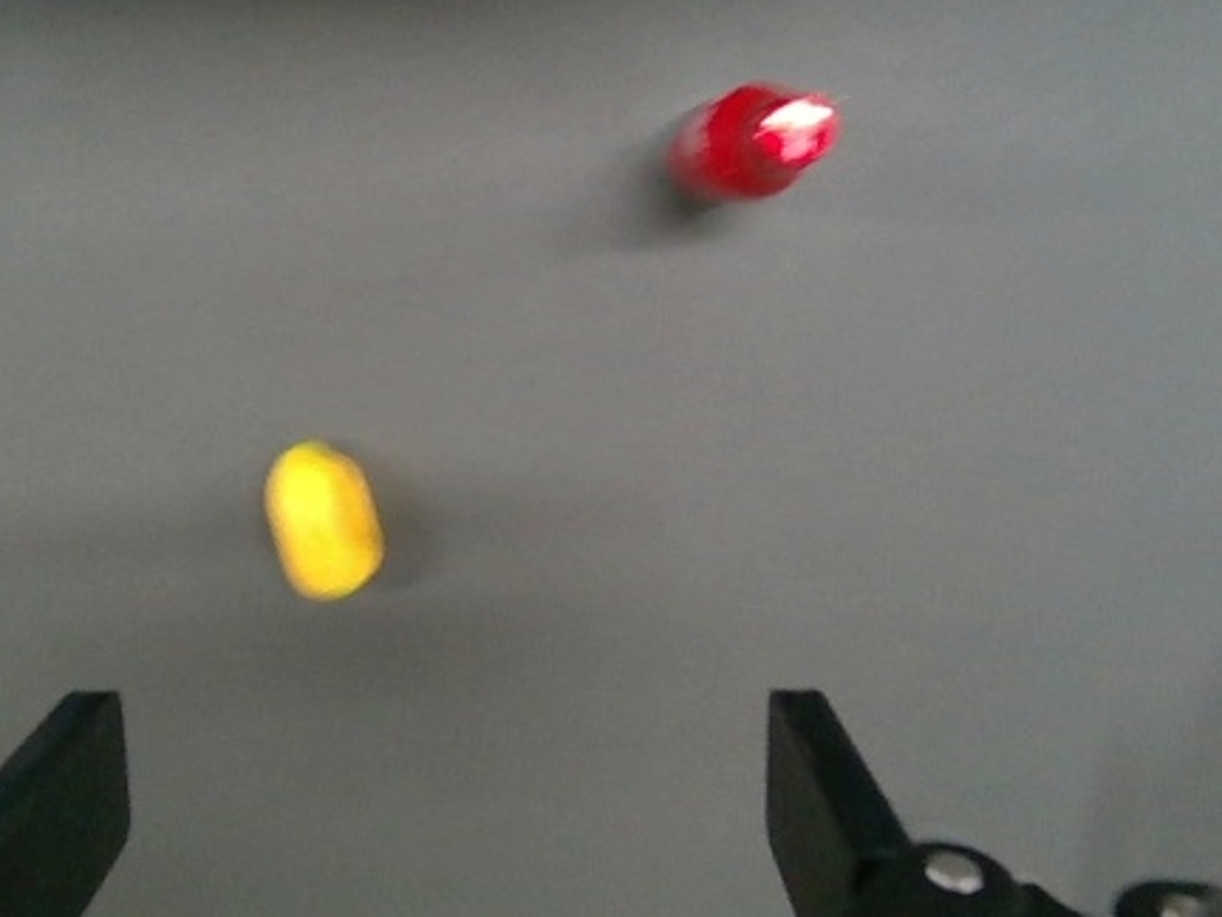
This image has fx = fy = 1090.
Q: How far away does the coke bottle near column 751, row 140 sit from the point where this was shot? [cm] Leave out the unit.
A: 42.4
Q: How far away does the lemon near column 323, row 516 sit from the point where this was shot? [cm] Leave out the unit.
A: 56.8
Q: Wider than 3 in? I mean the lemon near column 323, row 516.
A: No.
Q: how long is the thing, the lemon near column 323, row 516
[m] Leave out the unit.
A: 0.084
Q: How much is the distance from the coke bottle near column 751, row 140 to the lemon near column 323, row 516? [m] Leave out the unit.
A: 0.292
